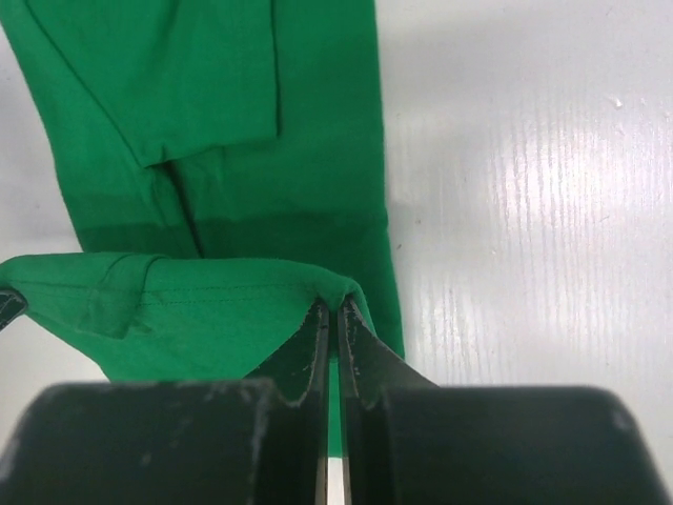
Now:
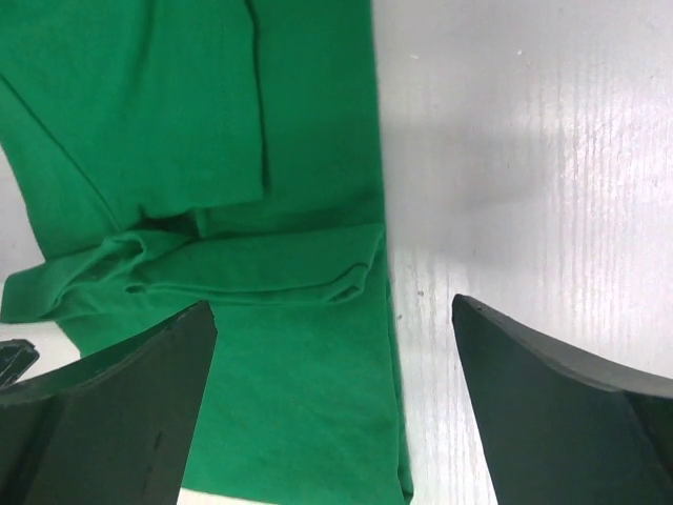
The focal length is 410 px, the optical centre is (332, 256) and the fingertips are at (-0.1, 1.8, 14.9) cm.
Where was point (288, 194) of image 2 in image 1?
[298, 137]
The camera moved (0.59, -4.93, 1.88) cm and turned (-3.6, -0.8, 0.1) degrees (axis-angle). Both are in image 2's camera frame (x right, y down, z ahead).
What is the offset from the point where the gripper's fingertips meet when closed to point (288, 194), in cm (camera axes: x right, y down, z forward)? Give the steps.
Match in image 1: (298, 137)
Lens distortion: small
Corrected for the turn = (298, 137) rotated by (3.6, 0.8, -0.1) degrees = (303, 109)
Disparity in y = 109 − 194 = -85 px
Pixels from centre = 109 − 256 = -147 px
Depth = (focal length × move down − pixels from centre × move ahead) ÷ disparity = (410 × (-4.93) − (-147) × 1.88) ÷ (-85) = (-2021.3 − (-276.36)) ÷ (-85) = -1744.94 ÷ (-85) = 20.5 cm
Right of the camera = (x − centre x) × depth ÷ focal length = (288 − 332) × 20.5 ÷ 410 = -2.2 cm
Down from the camera = (y − centre y) × depth ÷ focal length = (194 − 256) × 20.5 ÷ 410 = -3.1 cm
Offset = (right, down, depth) − fingertips = (-2.2, -3.1, 20.5) − (-0.1, 1.8, 14.9) = (-2.1, -4.9, 5.6) cm
Would the fingertips close on that exact spot? no
